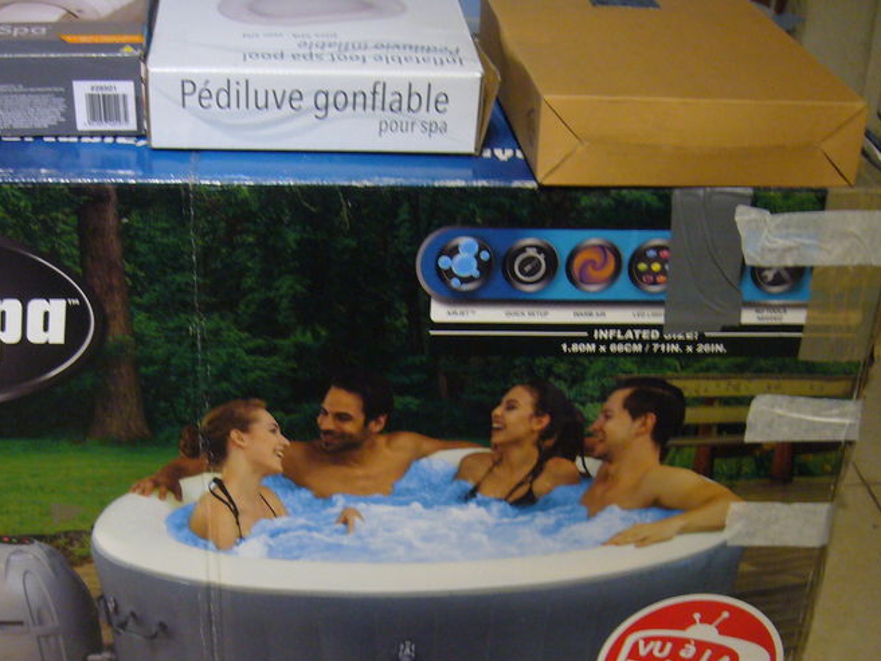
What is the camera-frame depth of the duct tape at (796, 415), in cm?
87.2
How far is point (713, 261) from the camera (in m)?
0.81
